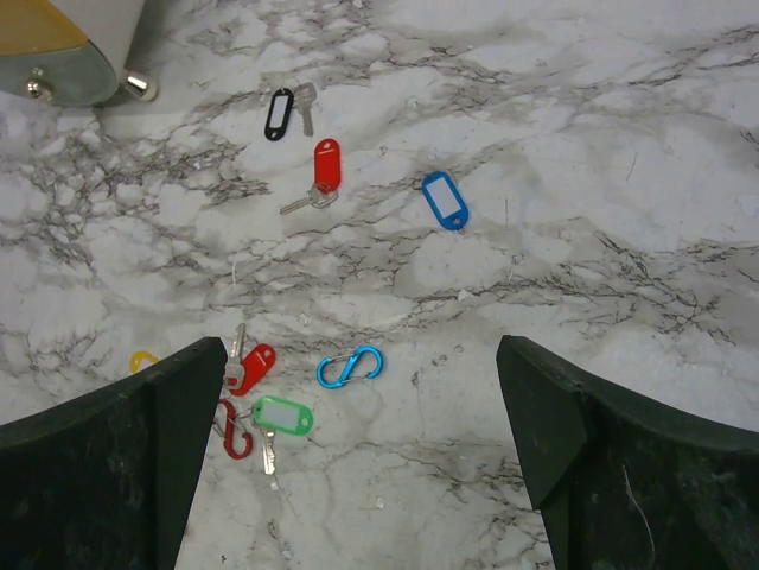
Measured against the claw, the key @ <306, 92> lies left.
Measured against the claw, the green tag @ <278, 415> lies left.
Measured against the claw, the blue tag @ <441, 192> lies right.
Seen from the wrist camera, the blue carabiner @ <359, 350> is offset from the fingertips by 0.7 cm to the left.
In the pointing direction, the distance still to close between the jaws and the key @ <306, 92> is 31.0 cm.
